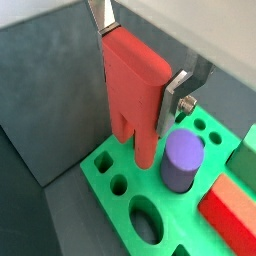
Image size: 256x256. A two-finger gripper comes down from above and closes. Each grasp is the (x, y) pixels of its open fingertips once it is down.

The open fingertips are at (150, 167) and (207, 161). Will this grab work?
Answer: Yes

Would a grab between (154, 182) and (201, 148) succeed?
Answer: Yes

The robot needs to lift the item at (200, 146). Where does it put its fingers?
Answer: [[156, 150], [203, 179]]

